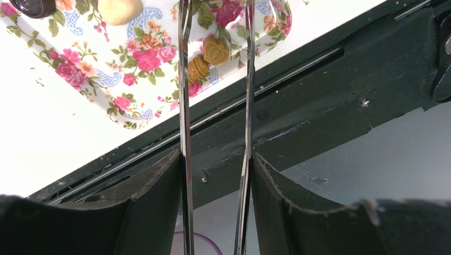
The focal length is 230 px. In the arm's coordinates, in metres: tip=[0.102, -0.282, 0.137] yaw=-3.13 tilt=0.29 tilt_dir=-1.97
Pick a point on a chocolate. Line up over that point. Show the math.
Chocolate: pixel (40, 10)
Going straight down, the gripper lands at: (208, 85)
Gap right in the image ~ -0.134 m
Gap up in the image ~ 0.073 m
Image right, in the arm's axes = (cos(yaw), sin(yaw)) = (cos(-3.13), sin(-3.13)) = (-1.000, -0.012)
Image up, in the arm's axes = (-sin(yaw), cos(yaw)) = (0.012, -1.000)
Move = gap right * image right + gap up * image up = -0.134 * (-1.000, -0.012) + 0.073 * (0.012, -1.000) = (0.135, -0.071) m
Goal = tip + move = (0.102, -0.282) + (0.135, -0.071) = (0.237, -0.353) m
Distance to move = sqrt(0.135**2 + (-0.071)**2) = 0.153 m
Lined up to begin with (within 0.02 m)? 0.153 >= 0.02, so no
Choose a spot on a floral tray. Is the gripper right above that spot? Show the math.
Floral tray: pixel (115, 61)
Going straight down, the gripper lands at: (208, 85)
Gap right in the image ~ -0.092 m
Gap up in the image ~ 0.024 m
Image right, in the arm's axes = (cos(yaw), sin(yaw)) = (cos(-3.13), sin(-3.13)) = (-1.000, -0.012)
Image up, in the arm's axes = (-sin(yaw), cos(yaw)) = (0.012, -1.000)
Move = gap right * image right + gap up * image up = -0.092 * (-1.000, -0.012) + 0.024 * (0.012, -1.000) = (0.092, -0.023) m
Goal = tip + move = (0.102, -0.282) + (0.092, -0.023) = (0.194, -0.305) m
Distance to move = sqrt(0.092**2 + (-0.023)**2) = 0.095 m
Lined up (within 0.02 m)? 0.095 >= 0.02, so no
